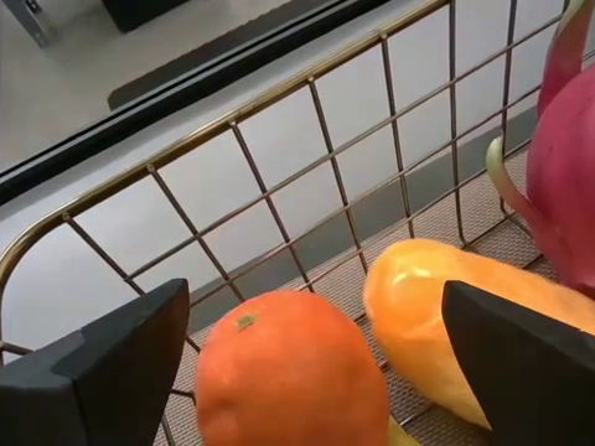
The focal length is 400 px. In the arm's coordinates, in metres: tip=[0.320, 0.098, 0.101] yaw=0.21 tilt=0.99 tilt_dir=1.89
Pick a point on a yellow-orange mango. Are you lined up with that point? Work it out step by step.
Yellow-orange mango: at (415, 310)
Where the gripper would land if lowered straight down: (325, 331)
Gap right in the image: about 0.032 m
Gap up in the image: about 0.010 m
Image right, in the arm's axes = (cos(yaw), sin(yaw)) = (cos(0.21), sin(0.21)) = (0.978, 0.208)
Image up, in the arm's axes = (-sin(yaw), cos(yaw)) = (-0.208, 0.978)
Move = gap right * image right + gap up * image up = 0.032 * (0.978, 0.208) + 0.010 * (-0.208, 0.978) = (0.029, 0.016) m
Goal = tip + move = (0.320, 0.098) + (0.029, 0.016) = (0.349, 0.114) m
Length of the move = sqrt(0.029^2 + 0.016^2) = 0.033 m
Lined up (within 0.02 m)? 0.033 >= 0.02, so no
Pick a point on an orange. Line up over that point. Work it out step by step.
Orange: at (290, 371)
Where the gripper would land if lowered straight down: (325, 331)
Gap right in the image: about -0.011 m
Gap up in the image: about -0.012 m
Image right, in the arm's axes = (cos(yaw), sin(yaw)) = (cos(0.21), sin(0.21)) = (0.978, 0.208)
Image up, in the arm's axes = (-sin(yaw), cos(yaw)) = (-0.208, 0.978)
Move = gap right * image right + gap up * image up = -0.011 * (0.978, 0.208) + (-0.012) * (-0.208, 0.978) = (-0.008, -0.014) m
Goal = tip + move = (0.320, 0.098) + (-0.008, -0.014) = (0.312, 0.084) m
Length of the move = sqrt((-0.008)^2 + (-0.014)^2) = 0.016 m
Already lined up (within 0.02 m)? 0.016 < 0.02, so yes
